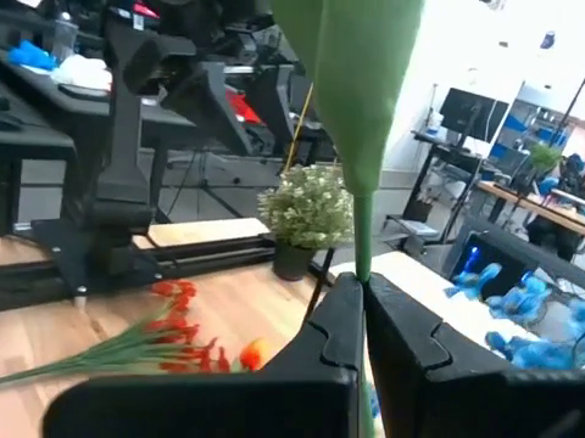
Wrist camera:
How far from the camera would you say point (159, 215) is, in meters? Use a full sentence. The depth at point (159, 215) is 2.6 metres.
What depth would a depth sensor at the camera report for the stalk at pixel (352, 134), in meters? Use a full sentence. The camera is separated from the stalk at pixel (352, 134) by 0.1 metres.
How far is point (194, 241) from where the picture was taken, in meters? Use a full sentence. Along the camera's viewing axis, point (194, 241) is 0.8 metres out.
Where along the depth axis is point (469, 175), counting from the camera, in meters? Use a full sentence. The distance from the camera to point (469, 175) is 3.2 metres.
Which is farther from the spot the photo was taken from, point (105, 287) or point (525, 52)? Use a full sentence. In terms of distance to the camera, between point (105, 287) and point (525, 52) the larger belongs to point (525, 52).
What's the z-distance of point (490, 167) from the camera, in meters? Use a full sentence. The distance between the lens and point (490, 167) is 3.3 metres.
